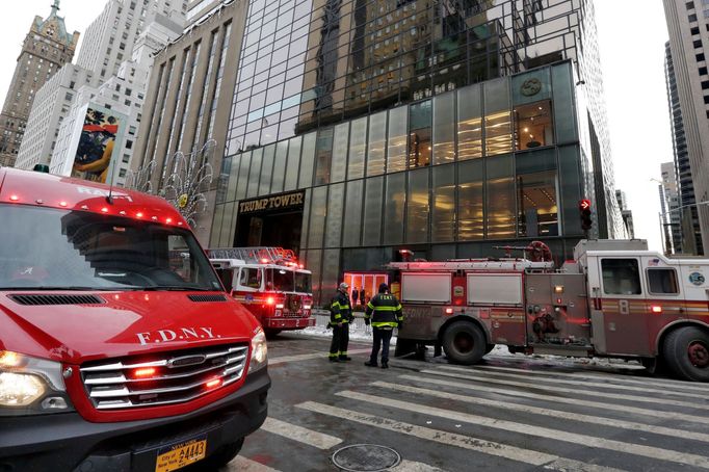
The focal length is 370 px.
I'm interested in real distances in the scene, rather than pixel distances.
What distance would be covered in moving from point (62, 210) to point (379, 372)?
6.67 m

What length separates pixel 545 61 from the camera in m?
23.0

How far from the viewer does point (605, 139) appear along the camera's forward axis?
40250mm

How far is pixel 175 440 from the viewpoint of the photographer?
2439mm

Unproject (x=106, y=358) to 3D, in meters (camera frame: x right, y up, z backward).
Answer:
(-1.51, -0.74, -2.27)

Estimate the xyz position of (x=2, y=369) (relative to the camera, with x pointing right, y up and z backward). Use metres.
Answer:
(-1.89, -0.72, -2.01)

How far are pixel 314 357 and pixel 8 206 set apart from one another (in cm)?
785

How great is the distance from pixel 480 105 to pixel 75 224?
21352 mm

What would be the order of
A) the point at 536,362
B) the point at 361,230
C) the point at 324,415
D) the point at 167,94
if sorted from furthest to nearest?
the point at 167,94
the point at 361,230
the point at 536,362
the point at 324,415

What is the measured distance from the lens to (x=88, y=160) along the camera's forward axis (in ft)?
229

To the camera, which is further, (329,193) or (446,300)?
(329,193)

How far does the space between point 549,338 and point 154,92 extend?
55986 mm

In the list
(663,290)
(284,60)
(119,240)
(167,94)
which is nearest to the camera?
(119,240)

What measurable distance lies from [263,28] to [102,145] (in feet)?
185

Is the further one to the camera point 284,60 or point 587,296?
point 284,60

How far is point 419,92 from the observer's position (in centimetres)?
2423

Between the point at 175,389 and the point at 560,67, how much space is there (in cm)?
2217

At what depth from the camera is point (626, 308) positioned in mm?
8828

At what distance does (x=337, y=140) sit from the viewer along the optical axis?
26484mm

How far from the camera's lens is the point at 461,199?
20188 mm

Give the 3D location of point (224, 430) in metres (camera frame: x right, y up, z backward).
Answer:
(-0.96, -1.43, -2.75)

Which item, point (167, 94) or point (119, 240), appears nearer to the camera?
point (119, 240)

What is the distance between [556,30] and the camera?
2241cm
